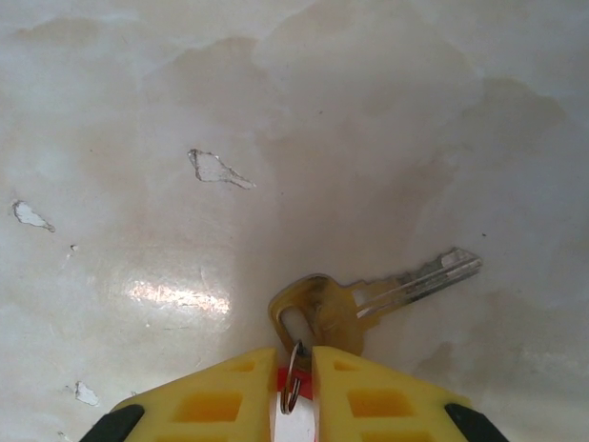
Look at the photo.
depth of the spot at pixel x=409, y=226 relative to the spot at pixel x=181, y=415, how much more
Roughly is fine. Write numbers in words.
twenty-four millimetres

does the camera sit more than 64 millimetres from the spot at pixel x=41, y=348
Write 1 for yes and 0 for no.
1

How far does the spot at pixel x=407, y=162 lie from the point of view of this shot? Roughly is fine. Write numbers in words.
eighty-six millimetres

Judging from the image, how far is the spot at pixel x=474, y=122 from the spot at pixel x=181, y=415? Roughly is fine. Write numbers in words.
eighty-four millimetres

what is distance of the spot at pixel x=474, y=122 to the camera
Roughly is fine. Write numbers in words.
eighty-three millimetres

